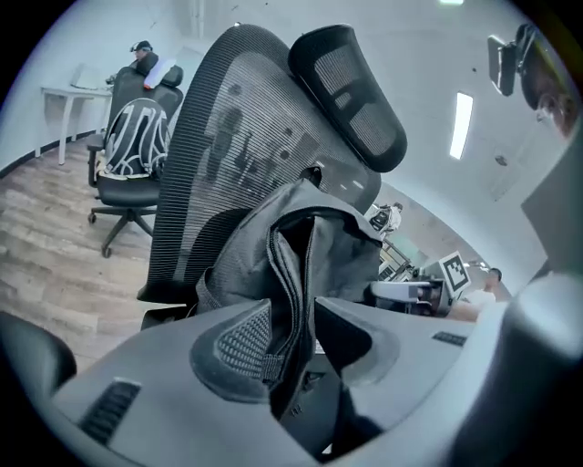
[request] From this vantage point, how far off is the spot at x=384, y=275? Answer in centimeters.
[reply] It's about 278.8 cm away.
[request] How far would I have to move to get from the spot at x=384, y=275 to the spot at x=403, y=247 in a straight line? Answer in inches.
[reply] roughly 39.9 in
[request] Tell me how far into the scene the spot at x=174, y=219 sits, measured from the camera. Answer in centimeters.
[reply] It's about 16.0 cm away.
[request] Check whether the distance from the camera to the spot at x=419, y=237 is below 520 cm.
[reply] Yes
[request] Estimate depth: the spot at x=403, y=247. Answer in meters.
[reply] Close to 3.070 m.
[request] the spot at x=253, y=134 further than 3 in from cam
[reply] Yes
